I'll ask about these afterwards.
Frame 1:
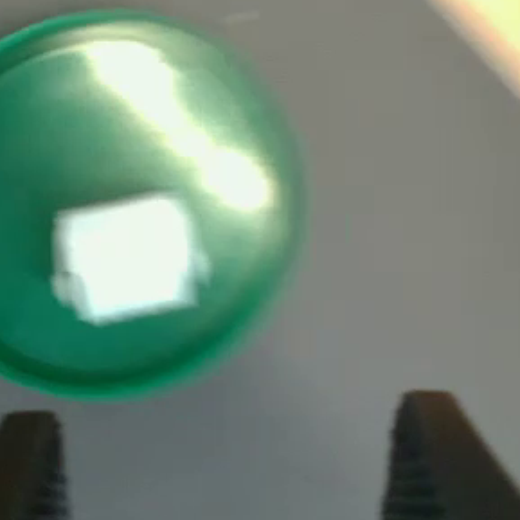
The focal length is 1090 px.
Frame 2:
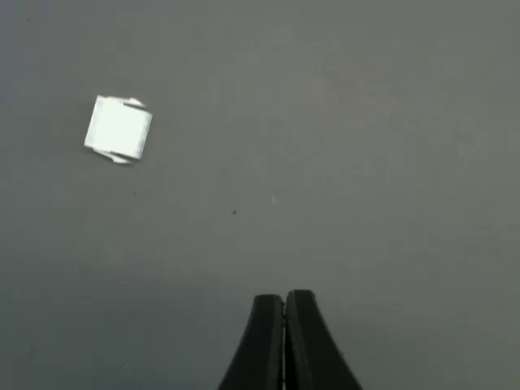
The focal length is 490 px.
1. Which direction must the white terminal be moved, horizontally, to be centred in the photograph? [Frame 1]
Right
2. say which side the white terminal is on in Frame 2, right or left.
Left
